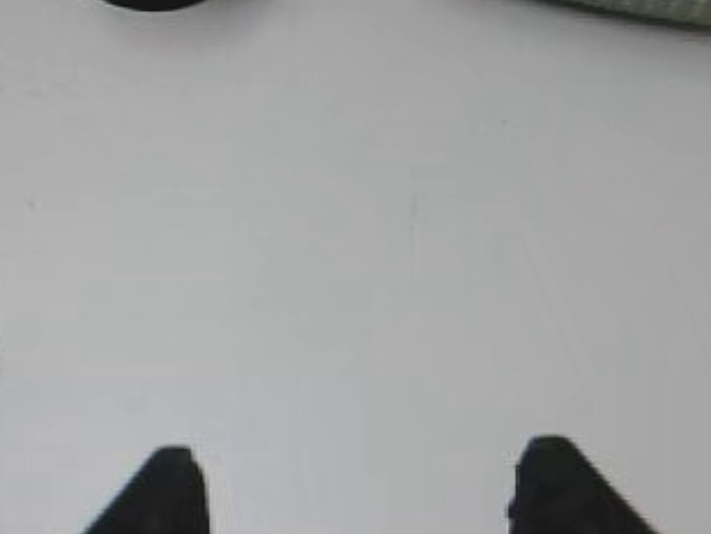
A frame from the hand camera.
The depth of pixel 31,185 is 444mm.
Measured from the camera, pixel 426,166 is 450mm away.
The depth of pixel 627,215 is 435mm.
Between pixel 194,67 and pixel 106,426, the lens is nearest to pixel 106,426.
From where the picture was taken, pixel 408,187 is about 443mm away.
